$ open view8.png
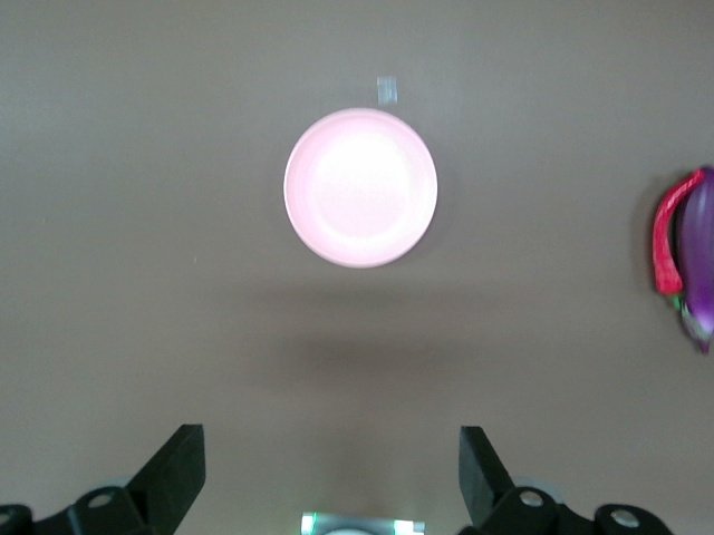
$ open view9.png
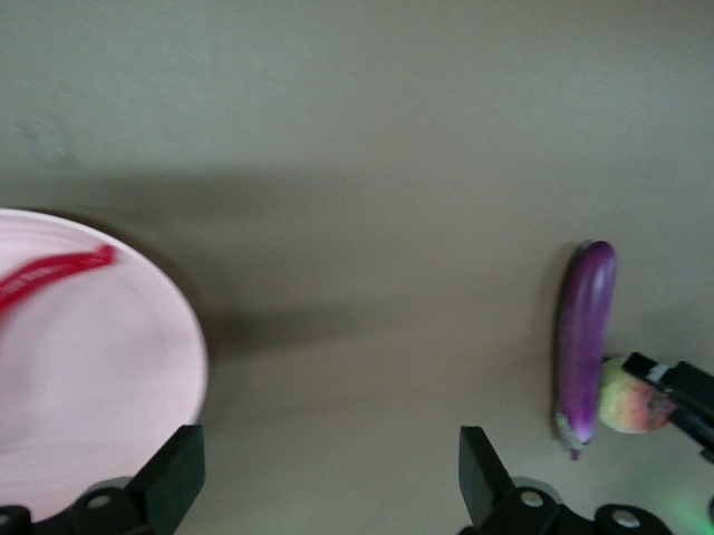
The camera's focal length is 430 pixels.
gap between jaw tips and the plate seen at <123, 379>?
~7.5 inches.
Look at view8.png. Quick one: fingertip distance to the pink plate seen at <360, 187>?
~17.7 inches.
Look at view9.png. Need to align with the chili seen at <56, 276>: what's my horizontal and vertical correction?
Left: 6.7 inches, up: 2.0 inches.
